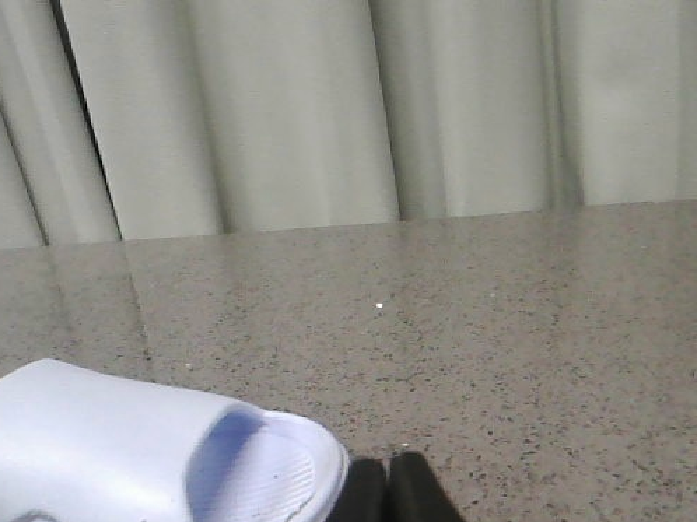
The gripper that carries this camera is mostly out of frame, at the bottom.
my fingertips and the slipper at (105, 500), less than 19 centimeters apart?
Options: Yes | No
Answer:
Yes
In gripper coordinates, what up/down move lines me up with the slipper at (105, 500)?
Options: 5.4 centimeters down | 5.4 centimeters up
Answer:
5.4 centimeters down
